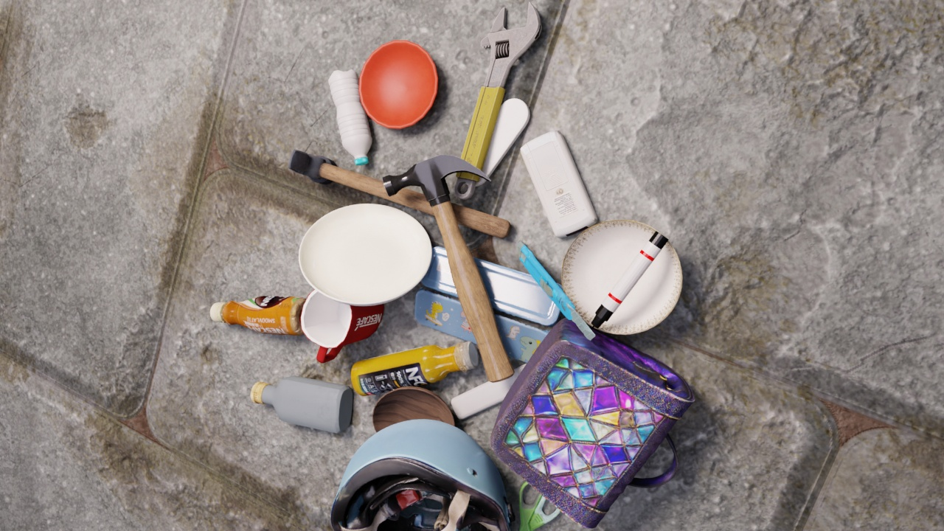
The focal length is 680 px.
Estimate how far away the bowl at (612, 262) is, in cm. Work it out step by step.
Endpoints: (560, 278), (682, 278)
Actual span ≈ 15.5 cm
Span in the image = 682 - 560 = 122 px
Distance = focal length · actual span / span in the image = 680 · 15.5 / 122 = 86.4 cm
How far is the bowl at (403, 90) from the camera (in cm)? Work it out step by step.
Endpoints: (398, 40), (398, 129)
Actual span ≈ 12.6 cm
Span in the image = 129 - 40 = 89 px
Distance = focal length · actual span / span in the image = 680 · 12.6 / 89 = 96.3 cm
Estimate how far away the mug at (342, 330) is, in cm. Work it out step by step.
Endpoints: (300, 316), (383, 316)
Actual span ≈ 12.0 cm
Span in the image = 383 - 300 = 83 px
Distance = focal length · actual span / span in the image = 680 · 12.0 / 83 = 98.3 cm
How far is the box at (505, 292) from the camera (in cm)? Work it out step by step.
Endpoints: (422, 279), (549, 328)
Actual span ≈ 18.8 cm
Span in the image = √((549 - 422)² + (328 - 279)²) = 136 px
Distance = focal length · actual span / span in the image = 680 · 18.8 / 136 = 94.0 cm
